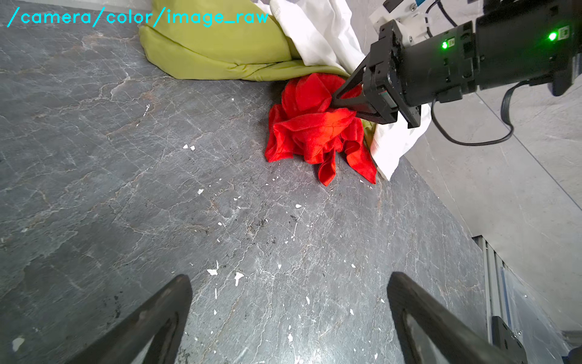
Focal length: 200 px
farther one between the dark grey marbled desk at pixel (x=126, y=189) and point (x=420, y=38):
Point (x=420, y=38)
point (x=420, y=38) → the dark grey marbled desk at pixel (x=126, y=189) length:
0.341 m
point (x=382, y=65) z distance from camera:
0.189 m
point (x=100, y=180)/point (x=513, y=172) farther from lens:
Point (x=513, y=172)
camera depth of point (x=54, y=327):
0.127 m
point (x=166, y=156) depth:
0.214 m
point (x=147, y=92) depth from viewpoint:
0.239 m
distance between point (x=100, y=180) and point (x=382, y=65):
0.269 m
